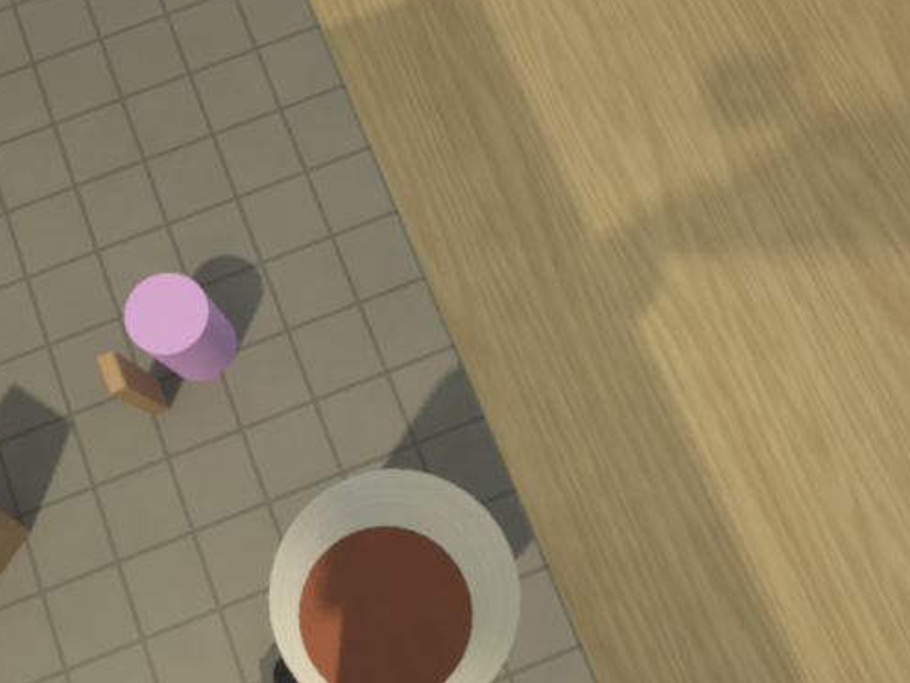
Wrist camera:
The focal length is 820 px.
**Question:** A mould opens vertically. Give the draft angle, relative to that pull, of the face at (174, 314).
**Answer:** 90°

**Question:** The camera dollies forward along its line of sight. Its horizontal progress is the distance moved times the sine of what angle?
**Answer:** 14°

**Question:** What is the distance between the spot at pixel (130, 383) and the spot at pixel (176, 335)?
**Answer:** 0.024 m

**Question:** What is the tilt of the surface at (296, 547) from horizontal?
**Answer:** 65°

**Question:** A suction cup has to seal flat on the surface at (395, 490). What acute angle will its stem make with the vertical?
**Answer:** 65°

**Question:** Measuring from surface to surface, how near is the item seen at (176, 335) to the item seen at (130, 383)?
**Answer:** 0.007 m

